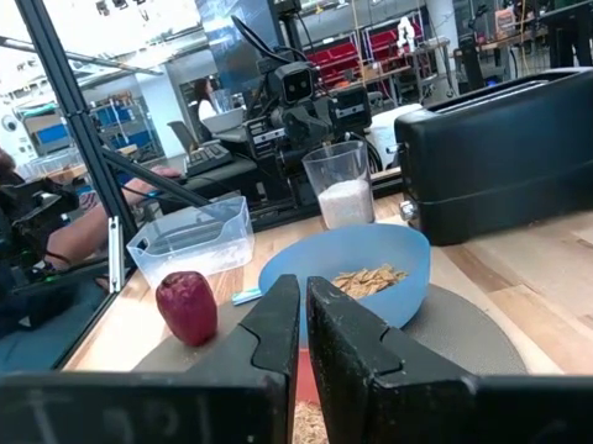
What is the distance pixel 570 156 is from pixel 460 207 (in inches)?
5.30

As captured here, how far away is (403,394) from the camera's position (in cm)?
4.9

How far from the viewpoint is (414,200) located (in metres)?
0.539

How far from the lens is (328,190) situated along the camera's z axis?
1.751 feet

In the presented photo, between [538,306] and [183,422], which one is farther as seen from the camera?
[538,306]

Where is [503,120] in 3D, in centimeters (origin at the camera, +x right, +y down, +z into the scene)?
(23.5, -11.6, 47.3)

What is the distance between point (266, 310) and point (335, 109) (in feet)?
1.789

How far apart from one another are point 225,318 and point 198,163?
0.879m

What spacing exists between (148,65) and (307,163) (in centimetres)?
482.4

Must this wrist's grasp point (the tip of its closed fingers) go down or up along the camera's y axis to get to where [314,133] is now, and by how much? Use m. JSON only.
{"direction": "up", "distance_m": 0.140}

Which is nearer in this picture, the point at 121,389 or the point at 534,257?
the point at 121,389

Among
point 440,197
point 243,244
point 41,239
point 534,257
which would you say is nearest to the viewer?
point 534,257

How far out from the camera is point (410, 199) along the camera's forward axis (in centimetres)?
55.8

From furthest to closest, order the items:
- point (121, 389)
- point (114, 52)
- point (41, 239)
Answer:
point (114, 52) → point (41, 239) → point (121, 389)

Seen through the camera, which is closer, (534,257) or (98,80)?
(534,257)

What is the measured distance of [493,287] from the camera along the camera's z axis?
0.414 metres

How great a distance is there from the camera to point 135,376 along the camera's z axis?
34 millimetres

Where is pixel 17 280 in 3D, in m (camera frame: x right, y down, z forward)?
(-0.585, 0.123, 0.793)

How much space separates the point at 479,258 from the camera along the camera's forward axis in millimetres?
475

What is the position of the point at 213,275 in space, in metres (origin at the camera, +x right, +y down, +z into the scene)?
(-0.135, 0.086, 0.637)

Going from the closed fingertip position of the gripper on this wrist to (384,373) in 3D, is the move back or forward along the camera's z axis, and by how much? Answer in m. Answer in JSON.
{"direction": "back", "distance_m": 0.051}

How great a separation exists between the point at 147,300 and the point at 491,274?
47.6 cm

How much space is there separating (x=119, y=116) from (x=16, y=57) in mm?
1178

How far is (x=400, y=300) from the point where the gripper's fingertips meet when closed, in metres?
0.247

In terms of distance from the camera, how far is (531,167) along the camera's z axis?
1.608 ft

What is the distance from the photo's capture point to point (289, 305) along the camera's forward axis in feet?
0.276

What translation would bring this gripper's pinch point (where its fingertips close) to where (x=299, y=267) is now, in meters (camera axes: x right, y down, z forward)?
(0.000, 0.033, 0.358)
